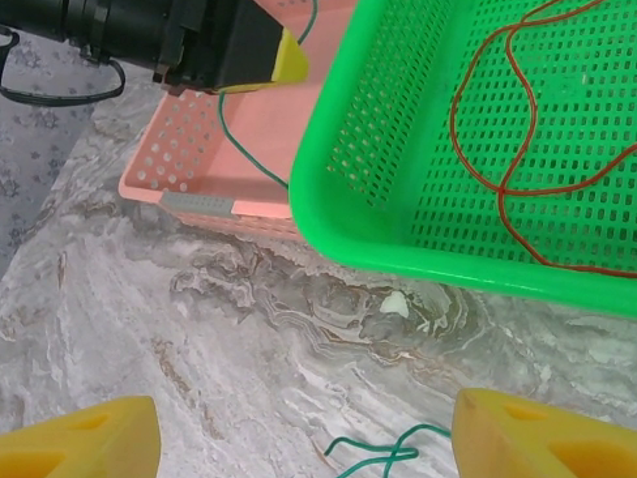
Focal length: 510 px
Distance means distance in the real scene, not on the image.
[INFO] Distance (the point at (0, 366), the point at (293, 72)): 46.8 centimeters
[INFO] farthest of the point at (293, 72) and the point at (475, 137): the point at (475, 137)
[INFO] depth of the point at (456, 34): 43.8 centimeters
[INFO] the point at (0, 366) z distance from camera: 54.8 centimeters
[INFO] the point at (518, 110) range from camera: 37.8 centimeters
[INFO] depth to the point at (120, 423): 7.9 centimeters
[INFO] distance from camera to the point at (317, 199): 32.6 centimeters
